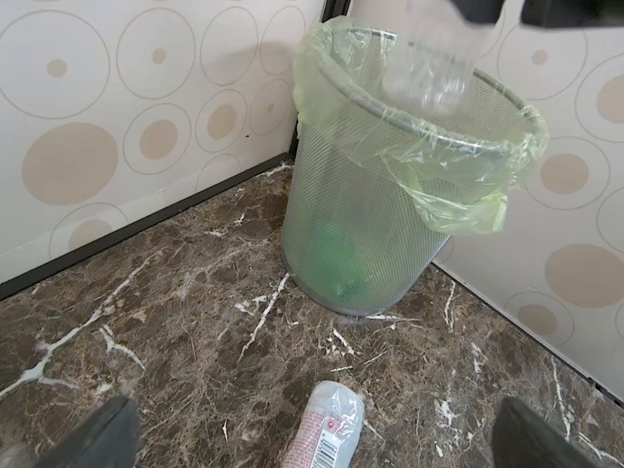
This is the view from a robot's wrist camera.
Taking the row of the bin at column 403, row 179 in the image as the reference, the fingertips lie below it.
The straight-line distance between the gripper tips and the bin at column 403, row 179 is 11 inches.
